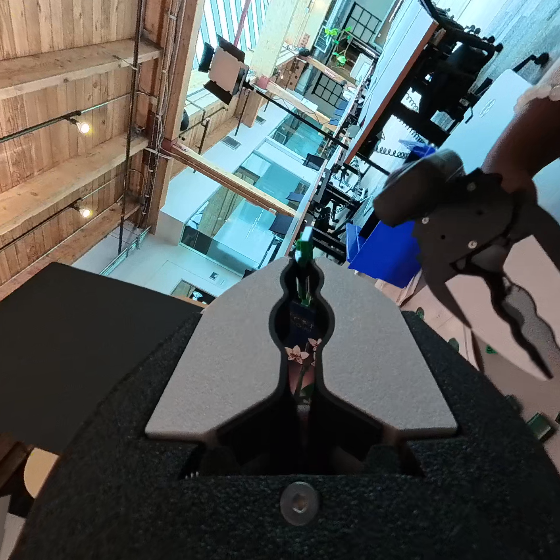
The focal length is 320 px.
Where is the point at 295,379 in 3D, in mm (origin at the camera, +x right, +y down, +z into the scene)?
(24, 136, 435)

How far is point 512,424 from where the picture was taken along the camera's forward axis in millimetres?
61

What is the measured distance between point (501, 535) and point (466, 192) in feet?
0.786

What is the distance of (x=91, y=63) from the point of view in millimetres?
3268

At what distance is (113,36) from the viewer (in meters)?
3.683

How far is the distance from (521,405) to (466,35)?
7.496ft

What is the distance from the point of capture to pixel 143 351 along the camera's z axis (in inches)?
21.15

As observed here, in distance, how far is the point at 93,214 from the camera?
16.843 ft

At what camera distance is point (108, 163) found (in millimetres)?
4275

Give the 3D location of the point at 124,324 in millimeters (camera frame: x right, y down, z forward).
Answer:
(-262, 77, 566)

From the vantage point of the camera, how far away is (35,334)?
1.759 feet

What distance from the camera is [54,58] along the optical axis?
3.069 metres

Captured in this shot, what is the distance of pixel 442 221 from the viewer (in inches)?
9.63

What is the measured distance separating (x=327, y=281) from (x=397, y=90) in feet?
6.359

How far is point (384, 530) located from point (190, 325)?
67mm

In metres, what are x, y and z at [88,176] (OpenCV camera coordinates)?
(-2.275, -1.246, 4.032)
